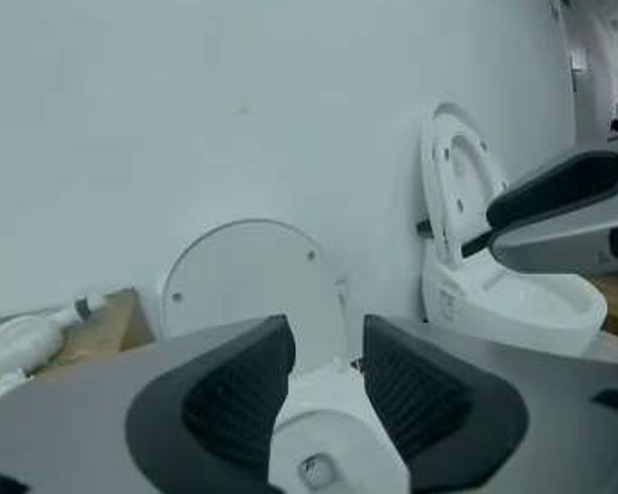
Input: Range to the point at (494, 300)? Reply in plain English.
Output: Its depth is about 788 mm.
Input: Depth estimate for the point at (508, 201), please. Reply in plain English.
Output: Maybe 165 mm.
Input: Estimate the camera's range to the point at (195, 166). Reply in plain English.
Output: The point at (195, 166) sits about 652 mm away.
